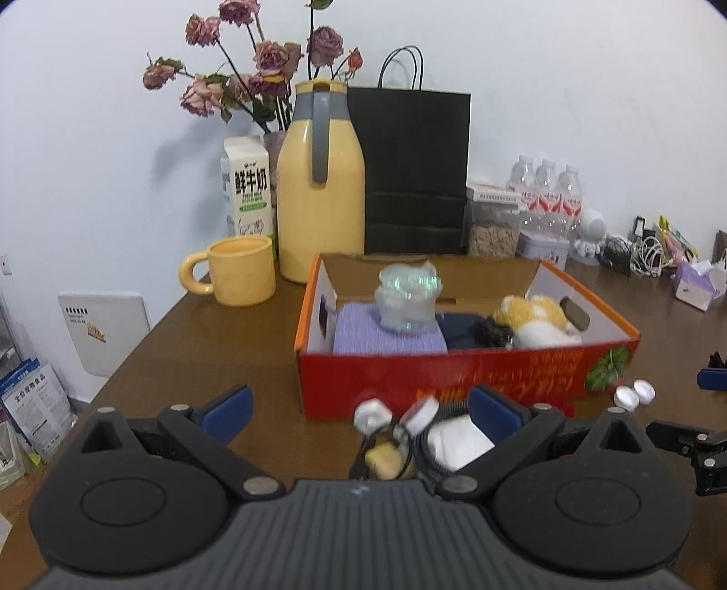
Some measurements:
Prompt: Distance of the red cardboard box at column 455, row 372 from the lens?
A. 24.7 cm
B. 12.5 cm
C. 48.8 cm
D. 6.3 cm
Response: A

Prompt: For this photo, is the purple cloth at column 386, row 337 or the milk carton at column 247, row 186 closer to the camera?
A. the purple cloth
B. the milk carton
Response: A

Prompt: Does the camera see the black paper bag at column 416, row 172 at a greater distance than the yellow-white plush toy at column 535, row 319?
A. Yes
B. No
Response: A

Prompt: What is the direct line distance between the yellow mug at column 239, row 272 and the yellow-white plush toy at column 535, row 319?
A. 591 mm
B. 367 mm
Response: B

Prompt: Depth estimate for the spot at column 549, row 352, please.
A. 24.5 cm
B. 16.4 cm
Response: A

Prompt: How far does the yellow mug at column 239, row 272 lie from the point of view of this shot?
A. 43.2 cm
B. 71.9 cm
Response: A

